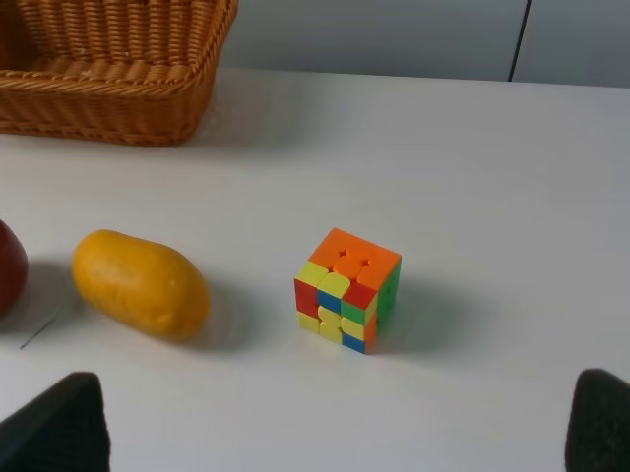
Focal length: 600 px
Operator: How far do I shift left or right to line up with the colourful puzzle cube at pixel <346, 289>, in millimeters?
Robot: Maybe 24 millimeters right.
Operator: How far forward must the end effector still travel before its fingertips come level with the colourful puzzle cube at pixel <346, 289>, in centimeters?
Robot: Roughly 24.1 centimeters.
